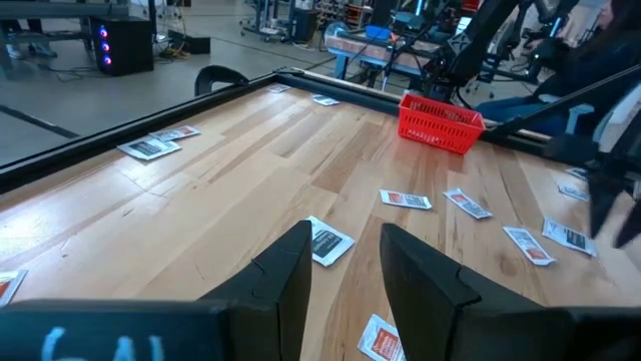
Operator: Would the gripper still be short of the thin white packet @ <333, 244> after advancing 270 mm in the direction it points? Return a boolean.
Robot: false
